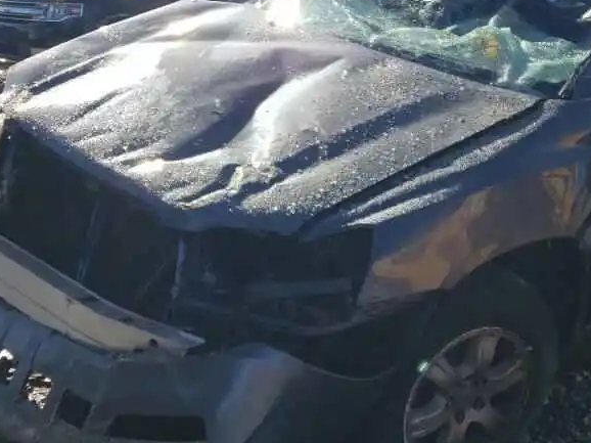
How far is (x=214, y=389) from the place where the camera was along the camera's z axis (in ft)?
8.22

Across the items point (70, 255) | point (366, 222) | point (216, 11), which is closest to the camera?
point (366, 222)

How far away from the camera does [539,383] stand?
314cm

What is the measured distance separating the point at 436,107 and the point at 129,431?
1.36m

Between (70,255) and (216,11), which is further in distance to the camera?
(216,11)

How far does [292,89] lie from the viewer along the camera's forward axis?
10.4ft

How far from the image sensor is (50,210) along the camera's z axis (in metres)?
3.13

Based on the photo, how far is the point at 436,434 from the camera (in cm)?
299

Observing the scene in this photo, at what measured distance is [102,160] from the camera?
2820mm

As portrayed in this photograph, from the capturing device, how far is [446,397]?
9.68 ft

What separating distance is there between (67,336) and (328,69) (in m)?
1.30

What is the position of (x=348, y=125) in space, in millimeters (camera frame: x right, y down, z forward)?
(162, -293, 2918)

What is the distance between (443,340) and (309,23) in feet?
5.67

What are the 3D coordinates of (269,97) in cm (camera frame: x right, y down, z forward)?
(-8, -40, 312)

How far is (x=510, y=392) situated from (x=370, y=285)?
88 centimetres

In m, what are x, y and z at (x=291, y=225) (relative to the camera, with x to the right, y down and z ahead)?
(-0.01, 0.01, 2.49)

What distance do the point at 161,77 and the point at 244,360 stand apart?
1197 mm

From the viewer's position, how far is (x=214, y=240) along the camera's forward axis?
2.62 meters

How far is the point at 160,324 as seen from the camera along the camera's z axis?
2.58 metres

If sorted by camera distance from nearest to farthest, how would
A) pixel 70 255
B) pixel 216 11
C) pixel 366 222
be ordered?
pixel 366 222
pixel 70 255
pixel 216 11

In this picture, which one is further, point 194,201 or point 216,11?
point 216,11

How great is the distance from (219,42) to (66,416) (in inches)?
62.6
